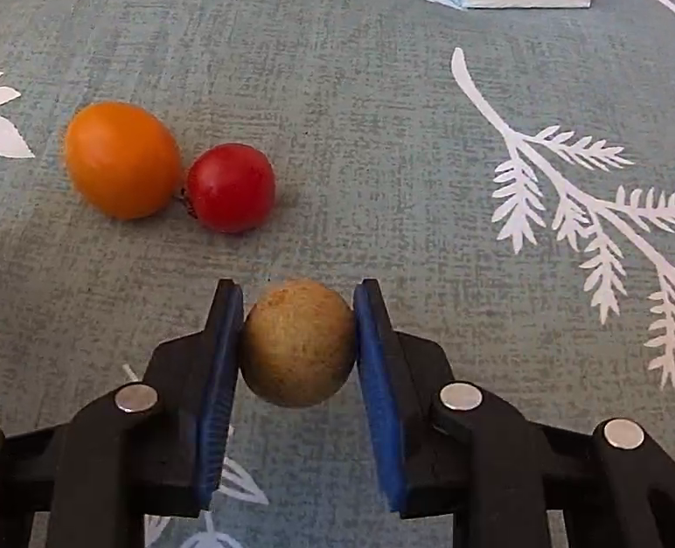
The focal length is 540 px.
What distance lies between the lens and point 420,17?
0.803ft

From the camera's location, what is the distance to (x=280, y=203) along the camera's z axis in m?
0.19

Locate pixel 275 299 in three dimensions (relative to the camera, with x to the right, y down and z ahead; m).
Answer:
(-0.013, 0.005, 0.114)

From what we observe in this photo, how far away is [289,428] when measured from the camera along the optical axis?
14.7 cm

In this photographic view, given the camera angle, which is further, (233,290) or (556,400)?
(556,400)

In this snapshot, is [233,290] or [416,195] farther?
[416,195]

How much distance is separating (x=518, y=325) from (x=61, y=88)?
0.21m

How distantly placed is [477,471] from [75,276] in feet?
0.47

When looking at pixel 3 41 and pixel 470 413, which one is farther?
pixel 3 41

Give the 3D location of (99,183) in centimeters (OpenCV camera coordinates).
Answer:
(-7.7, -2.7, 16.0)

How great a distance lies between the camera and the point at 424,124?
8.28 inches

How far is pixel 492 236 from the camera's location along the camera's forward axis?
0.607 feet

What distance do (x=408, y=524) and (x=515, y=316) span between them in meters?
0.07

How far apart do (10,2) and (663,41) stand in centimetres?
39.2

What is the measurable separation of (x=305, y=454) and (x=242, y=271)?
62 millimetres

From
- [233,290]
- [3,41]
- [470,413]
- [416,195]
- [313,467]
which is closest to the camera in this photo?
[470,413]

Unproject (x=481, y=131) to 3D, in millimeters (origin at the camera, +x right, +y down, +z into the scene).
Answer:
(60, -57, 210)

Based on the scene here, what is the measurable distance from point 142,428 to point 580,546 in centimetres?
7.0

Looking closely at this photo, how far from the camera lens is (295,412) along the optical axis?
14.9 cm

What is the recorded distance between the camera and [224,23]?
0.773 ft

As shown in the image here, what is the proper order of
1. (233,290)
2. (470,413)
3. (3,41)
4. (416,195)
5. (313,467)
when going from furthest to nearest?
(3,41), (416,195), (313,467), (233,290), (470,413)

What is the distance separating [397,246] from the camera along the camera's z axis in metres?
0.18

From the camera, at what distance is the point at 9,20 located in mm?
230
